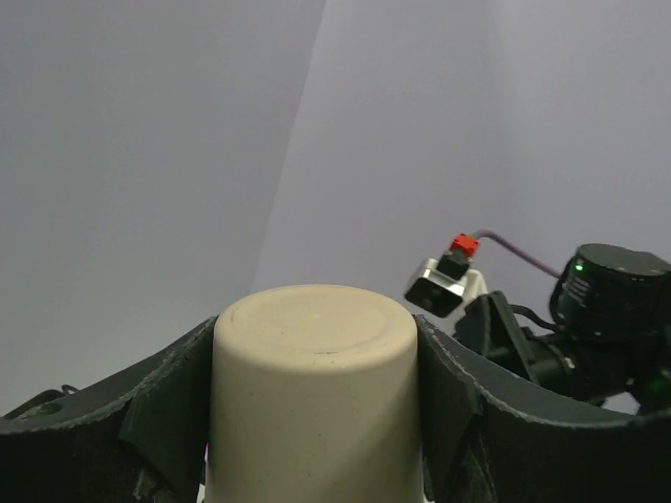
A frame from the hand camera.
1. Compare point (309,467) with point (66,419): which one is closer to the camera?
Point (66,419).
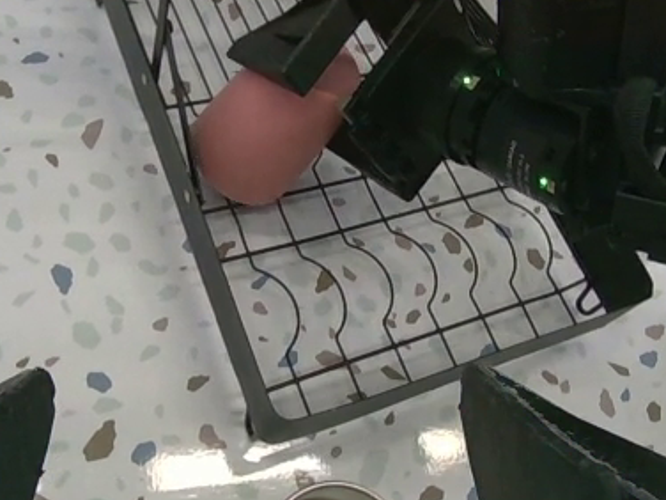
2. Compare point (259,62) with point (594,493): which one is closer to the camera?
Point (594,493).
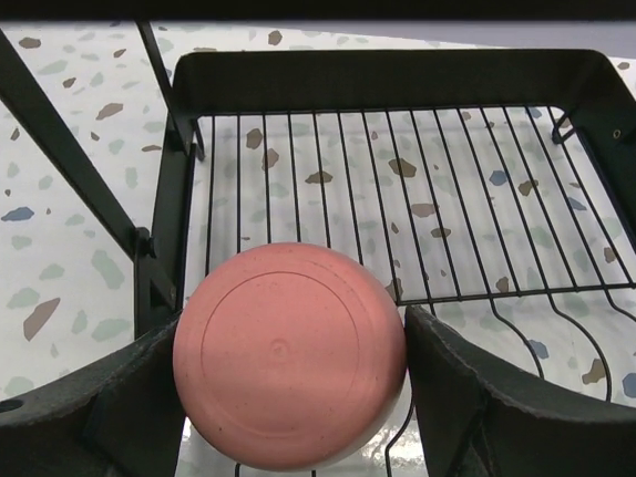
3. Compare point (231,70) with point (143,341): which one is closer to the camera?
Point (143,341).
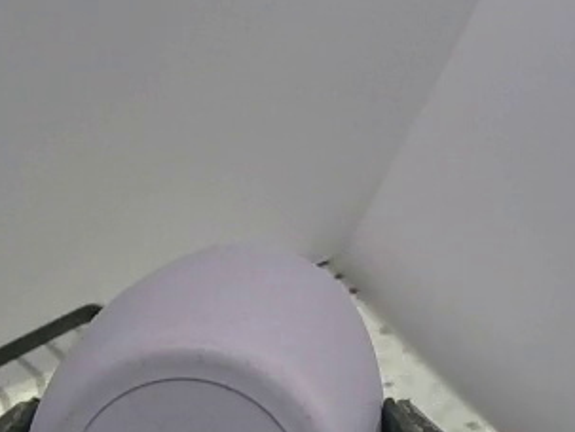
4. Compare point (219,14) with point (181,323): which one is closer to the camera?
Point (181,323).
